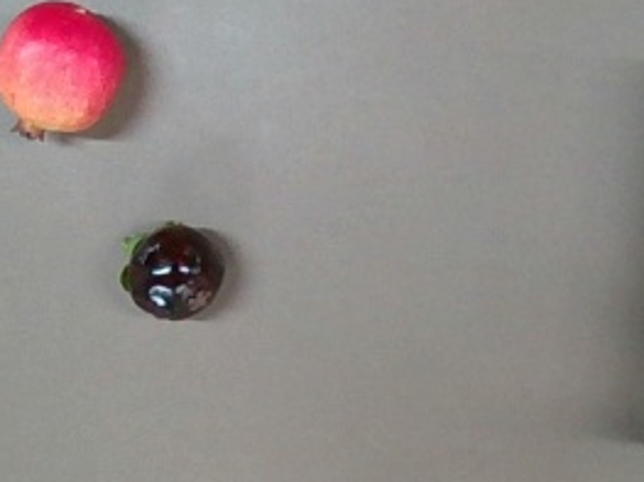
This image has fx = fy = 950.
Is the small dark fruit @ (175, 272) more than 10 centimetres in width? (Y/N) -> N
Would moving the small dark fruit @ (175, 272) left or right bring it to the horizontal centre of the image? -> Right
